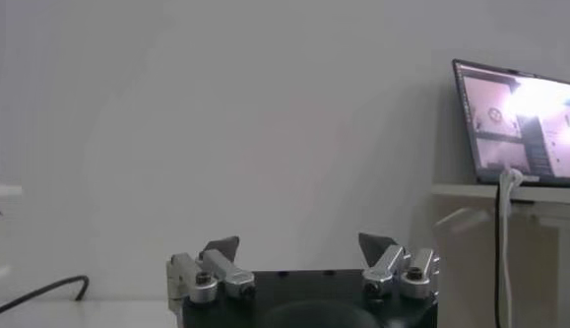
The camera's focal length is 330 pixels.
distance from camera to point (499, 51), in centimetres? 75.7cm
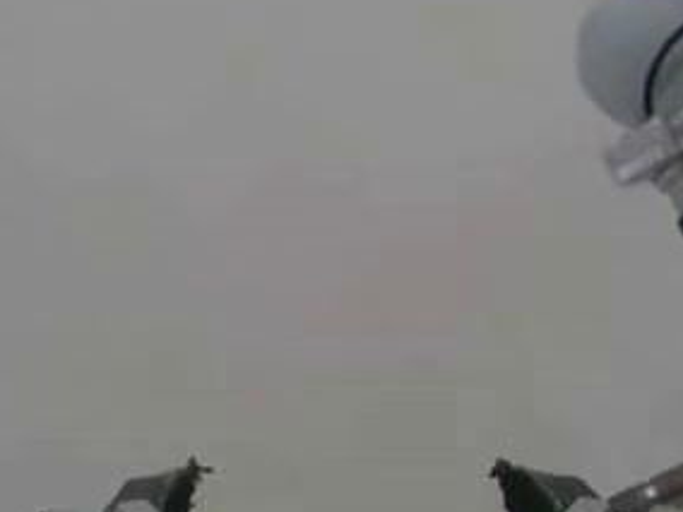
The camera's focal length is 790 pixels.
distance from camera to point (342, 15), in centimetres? 84.2cm
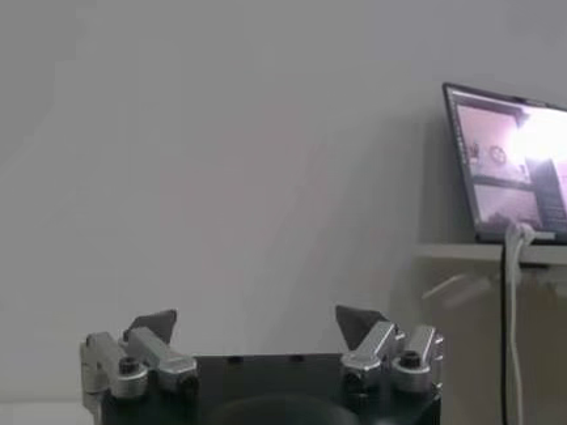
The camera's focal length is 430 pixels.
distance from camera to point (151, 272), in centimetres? 58.5cm
